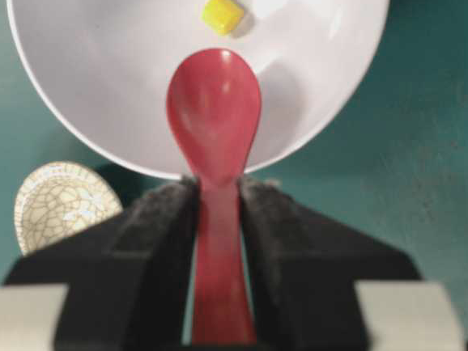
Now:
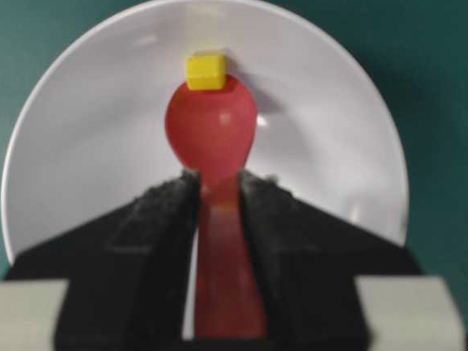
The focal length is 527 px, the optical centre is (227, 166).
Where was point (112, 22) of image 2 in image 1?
out of view
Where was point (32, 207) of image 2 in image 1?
out of view
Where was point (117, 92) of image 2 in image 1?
out of view
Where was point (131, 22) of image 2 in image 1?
out of view
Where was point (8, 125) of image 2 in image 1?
out of view
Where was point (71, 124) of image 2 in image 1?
out of view
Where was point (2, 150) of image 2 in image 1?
out of view
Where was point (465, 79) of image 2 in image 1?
out of view
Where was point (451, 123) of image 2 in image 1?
out of view
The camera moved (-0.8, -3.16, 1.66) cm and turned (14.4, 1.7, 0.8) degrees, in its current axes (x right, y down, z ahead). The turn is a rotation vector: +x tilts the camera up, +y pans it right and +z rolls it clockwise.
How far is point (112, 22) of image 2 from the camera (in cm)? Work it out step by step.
Same point in image 1: out of view, so can't triangulate
Estimated depth ~ 20.9 cm
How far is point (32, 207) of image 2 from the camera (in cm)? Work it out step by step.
Same point in image 1: out of view, so can't triangulate
Estimated depth ~ 22.0 cm
